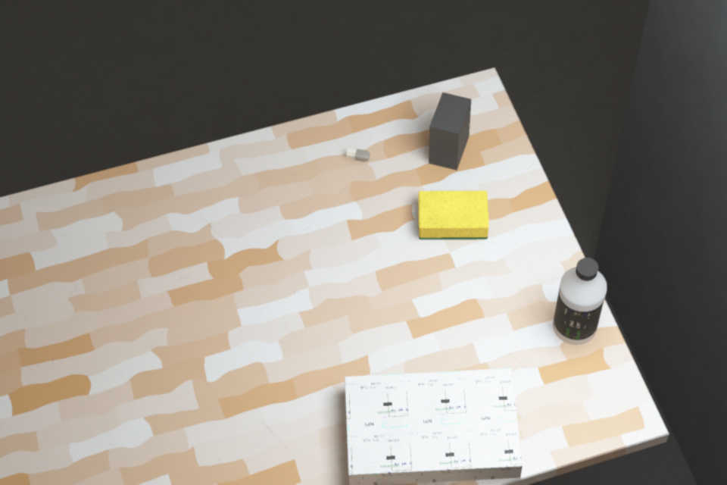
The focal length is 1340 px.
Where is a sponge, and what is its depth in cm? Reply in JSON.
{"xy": [453, 214], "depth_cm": 205.9}
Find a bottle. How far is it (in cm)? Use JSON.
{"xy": [579, 302], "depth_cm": 187.5}
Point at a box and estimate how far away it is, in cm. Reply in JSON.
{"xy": [449, 131], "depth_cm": 206.9}
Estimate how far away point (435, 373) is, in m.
1.907
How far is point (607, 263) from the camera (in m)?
2.863
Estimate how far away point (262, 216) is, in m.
2.112
